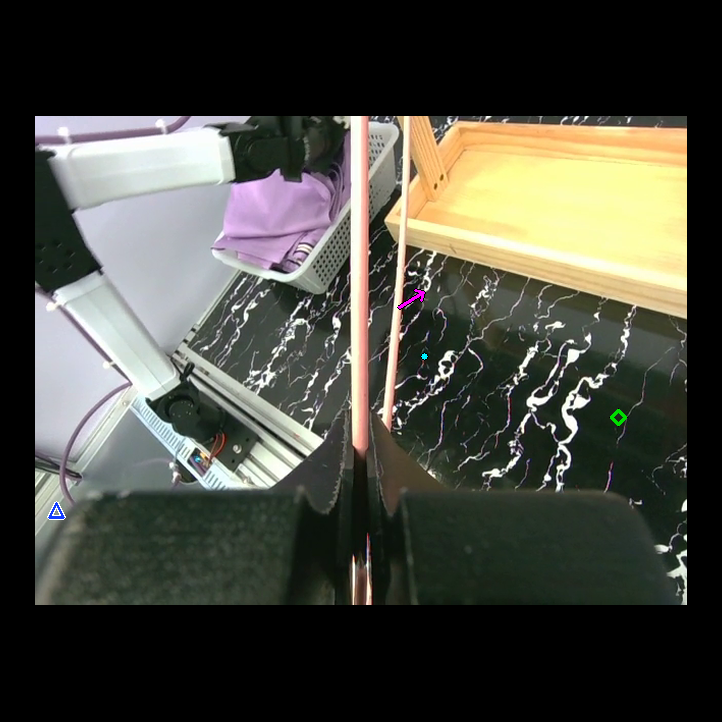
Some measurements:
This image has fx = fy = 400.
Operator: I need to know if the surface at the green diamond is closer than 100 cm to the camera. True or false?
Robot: True
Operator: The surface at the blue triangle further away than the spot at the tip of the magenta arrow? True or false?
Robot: True
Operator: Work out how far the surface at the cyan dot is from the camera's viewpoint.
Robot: Roughly 58.5 cm.
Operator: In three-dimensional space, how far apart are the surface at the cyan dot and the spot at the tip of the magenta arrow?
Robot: Roughly 11.6 cm in a straight line.
